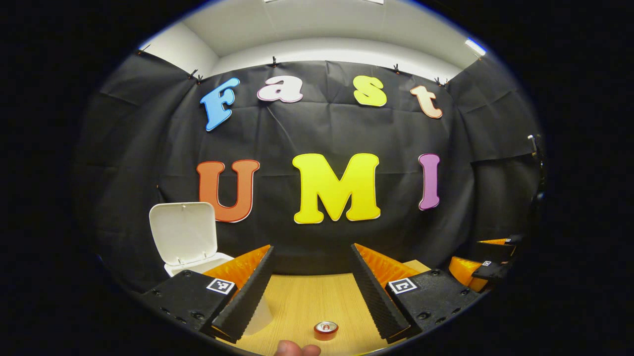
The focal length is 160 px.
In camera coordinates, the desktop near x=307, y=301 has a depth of 43.1 centimetres.
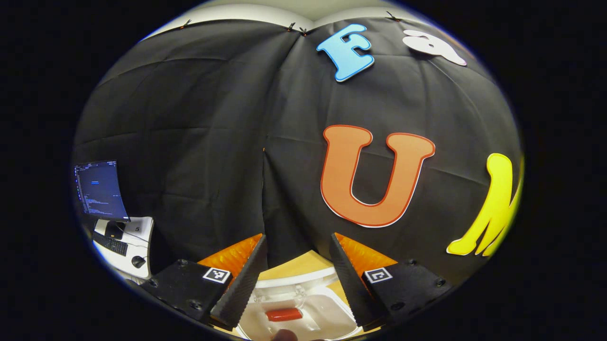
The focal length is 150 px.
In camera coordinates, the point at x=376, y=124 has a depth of 33.0 centimetres.
